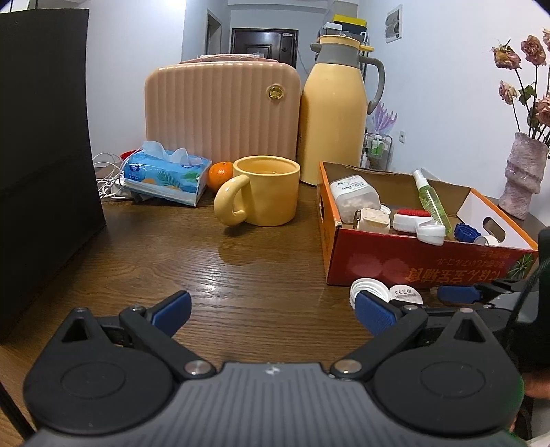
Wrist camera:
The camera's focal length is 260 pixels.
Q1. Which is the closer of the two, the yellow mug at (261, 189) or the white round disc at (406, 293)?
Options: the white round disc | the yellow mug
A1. the white round disc

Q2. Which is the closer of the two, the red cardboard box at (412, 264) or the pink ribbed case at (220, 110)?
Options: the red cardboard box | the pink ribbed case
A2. the red cardboard box

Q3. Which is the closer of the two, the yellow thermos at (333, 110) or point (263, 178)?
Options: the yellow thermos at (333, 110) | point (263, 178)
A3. point (263, 178)

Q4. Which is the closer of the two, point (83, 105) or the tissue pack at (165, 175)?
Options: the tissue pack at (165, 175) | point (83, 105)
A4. point (83, 105)

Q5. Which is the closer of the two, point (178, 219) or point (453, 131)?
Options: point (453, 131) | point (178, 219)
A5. point (178, 219)

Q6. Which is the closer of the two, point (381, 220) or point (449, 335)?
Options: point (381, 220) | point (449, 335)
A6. point (449, 335)

